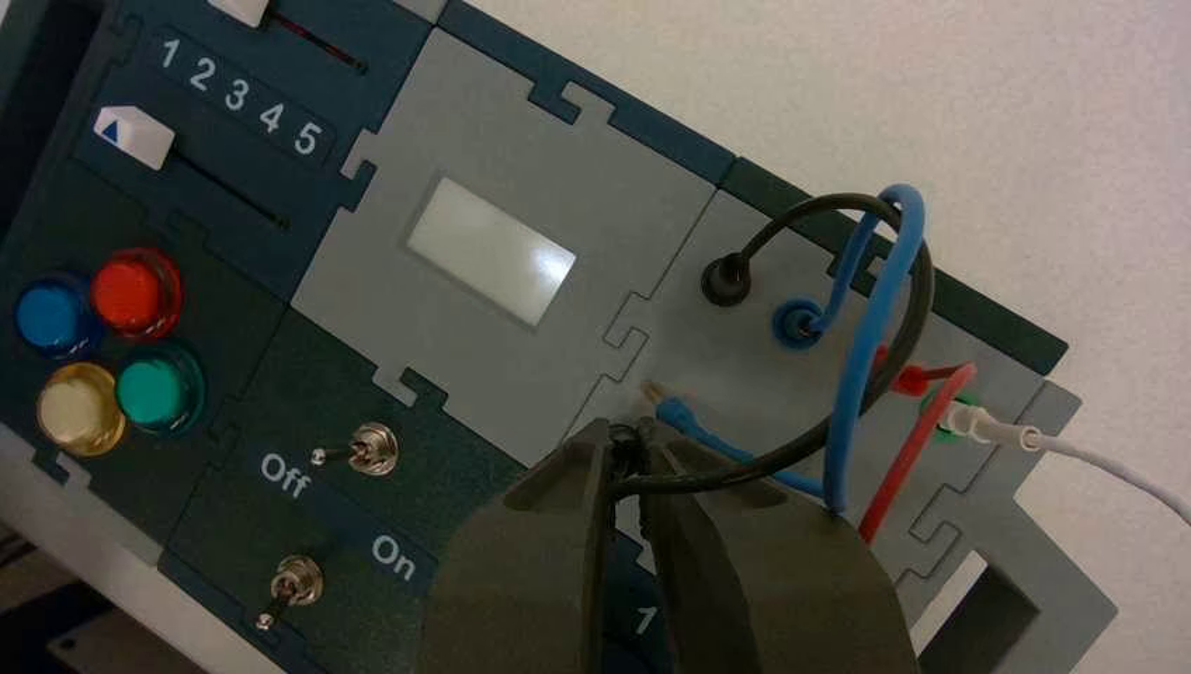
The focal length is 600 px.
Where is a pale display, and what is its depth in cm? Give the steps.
Position in the image: (493, 253)
Endpoints: (422, 211), (556, 293)
Span in the image = √((556 - 422)² + (293 - 211)²) = 157 px
Real span ≈ 5.0 cm
Distance from the camera = focal length · real span / span in the image = 600 · 5.0 / 157 = 19.1 cm
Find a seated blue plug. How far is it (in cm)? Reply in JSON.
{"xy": [797, 323], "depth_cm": 16.4}
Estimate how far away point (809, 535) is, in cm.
7.9
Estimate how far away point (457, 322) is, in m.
0.19
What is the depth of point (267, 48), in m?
0.19
